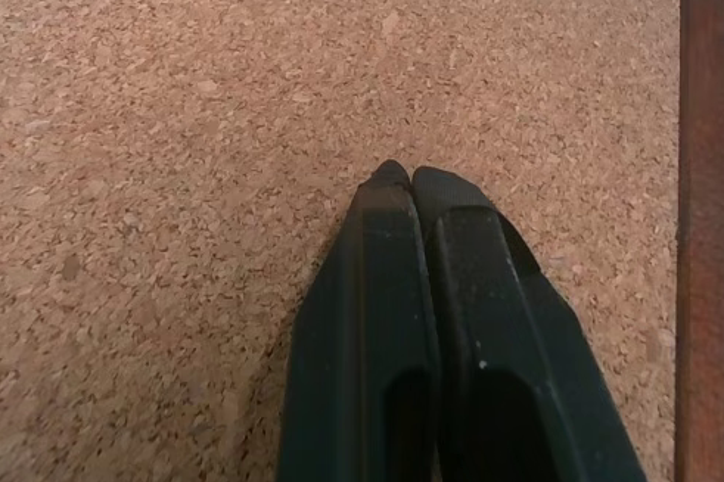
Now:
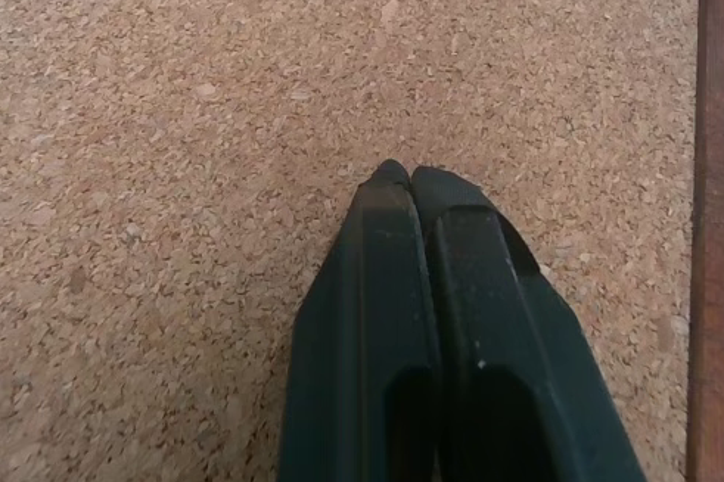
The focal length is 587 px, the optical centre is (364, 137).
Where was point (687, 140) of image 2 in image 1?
[672, 164]
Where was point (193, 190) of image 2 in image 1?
[193, 184]
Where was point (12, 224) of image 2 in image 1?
[3, 208]
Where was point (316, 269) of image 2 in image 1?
[315, 267]
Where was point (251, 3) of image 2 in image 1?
[254, 6]
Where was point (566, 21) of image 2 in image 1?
[559, 45]
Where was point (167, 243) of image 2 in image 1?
[165, 235]
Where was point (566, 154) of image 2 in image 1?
[559, 169]
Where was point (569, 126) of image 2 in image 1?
[562, 143]
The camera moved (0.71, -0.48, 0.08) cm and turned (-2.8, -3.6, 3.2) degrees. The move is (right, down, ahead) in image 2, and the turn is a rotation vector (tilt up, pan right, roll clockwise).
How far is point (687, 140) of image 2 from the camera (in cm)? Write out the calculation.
In image 1: (672, 164)
Lens distortion: small
Corrected for the turn = (672, 164) rotated by (2.8, 3.6, -3.2) degrees = (721, 117)
Shift in x = 721 - 687 = 34 px
Pixels from centre = 721 - 364 = 357 px
Depth = (focal length * move right - pixels from centre * move ahead) / shift = (587 * 0.71 - 357 * 0.08) / 34 = (416.77 - 28.56) / 34 = 388.21 / 34 = 11.4 cm
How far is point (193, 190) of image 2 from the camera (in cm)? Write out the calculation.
In image 1: (193, 184)
Lens distortion: small
Corrected for the turn = (193, 184) rotated by (2.8, 3.6, -3.2) degrees = (235, 163)
Shift in x = 235 - 193 = 42 px
Pixels from centre = 235 - 364 = -129 px
Depth = (focal length * move right - pixels from centre * move ahead) / shift = (587 * 0.71 - (-129) * 0.08) / 42 = (416.77 - (-10.32)) / 42 = 427.09 / 42 = 10.2 cm
